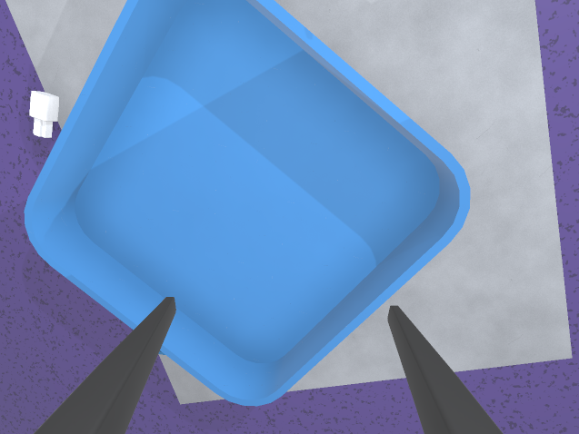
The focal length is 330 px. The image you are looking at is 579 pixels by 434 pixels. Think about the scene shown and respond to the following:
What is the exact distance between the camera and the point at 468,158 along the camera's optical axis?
244 mm

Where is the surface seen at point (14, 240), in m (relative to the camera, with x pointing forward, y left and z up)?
(0.332, 0.279, -0.023)

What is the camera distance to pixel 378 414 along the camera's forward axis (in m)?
0.32

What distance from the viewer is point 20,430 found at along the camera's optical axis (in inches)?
16.16

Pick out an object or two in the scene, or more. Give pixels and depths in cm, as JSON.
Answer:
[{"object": "plug", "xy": [44, 113], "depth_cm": 27.3}, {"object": "tray", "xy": [240, 191], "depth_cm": 27.6}]

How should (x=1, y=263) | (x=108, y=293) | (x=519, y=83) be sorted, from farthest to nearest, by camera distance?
(x=1, y=263), (x=108, y=293), (x=519, y=83)

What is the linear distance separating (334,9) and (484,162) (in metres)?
0.16

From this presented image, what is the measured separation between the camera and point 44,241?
0.896 feet

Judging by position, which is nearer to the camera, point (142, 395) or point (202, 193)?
point (202, 193)

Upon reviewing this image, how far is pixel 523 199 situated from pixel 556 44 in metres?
0.11

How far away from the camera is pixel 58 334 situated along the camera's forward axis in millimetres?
357

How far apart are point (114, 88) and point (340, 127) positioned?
0.564ft

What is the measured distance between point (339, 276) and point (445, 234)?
0.325 feet

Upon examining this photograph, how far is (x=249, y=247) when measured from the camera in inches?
11.38

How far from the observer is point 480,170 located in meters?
0.24

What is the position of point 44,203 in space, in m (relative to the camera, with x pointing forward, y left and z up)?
(0.269, 0.202, 0.011)

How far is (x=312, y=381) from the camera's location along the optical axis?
0.32 m

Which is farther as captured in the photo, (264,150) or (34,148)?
(34,148)
